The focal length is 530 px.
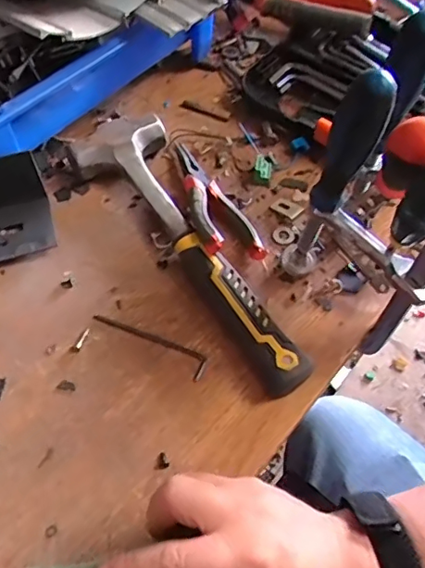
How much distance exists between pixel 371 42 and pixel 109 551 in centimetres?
53.9

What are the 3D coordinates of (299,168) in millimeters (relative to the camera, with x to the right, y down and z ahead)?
(86, -114, 518)

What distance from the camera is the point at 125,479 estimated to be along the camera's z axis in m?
0.36

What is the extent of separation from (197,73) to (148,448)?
412mm

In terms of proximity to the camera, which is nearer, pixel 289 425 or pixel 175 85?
pixel 289 425

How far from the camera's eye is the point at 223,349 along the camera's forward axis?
41.4cm

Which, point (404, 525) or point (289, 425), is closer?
point (404, 525)

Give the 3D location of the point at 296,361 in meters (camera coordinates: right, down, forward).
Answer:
(0.061, 0.057, 0.384)

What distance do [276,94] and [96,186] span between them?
0.694 feet

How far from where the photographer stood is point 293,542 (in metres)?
0.26

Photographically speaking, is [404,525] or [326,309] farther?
[326,309]

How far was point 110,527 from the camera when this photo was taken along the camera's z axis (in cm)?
34.5

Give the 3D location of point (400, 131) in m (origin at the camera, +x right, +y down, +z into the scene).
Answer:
(0.103, -0.084, 0.287)

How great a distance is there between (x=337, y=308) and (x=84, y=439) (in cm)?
22.3

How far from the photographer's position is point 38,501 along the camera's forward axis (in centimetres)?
35.5

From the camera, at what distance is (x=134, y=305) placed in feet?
1.42

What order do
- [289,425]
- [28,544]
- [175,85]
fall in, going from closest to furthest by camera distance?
[28,544], [289,425], [175,85]

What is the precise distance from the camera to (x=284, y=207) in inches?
19.30

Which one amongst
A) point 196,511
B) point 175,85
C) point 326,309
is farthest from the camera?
point 175,85

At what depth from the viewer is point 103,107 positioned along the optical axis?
0.56m

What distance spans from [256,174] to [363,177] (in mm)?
107

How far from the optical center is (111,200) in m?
0.50

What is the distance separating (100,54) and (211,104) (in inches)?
5.26
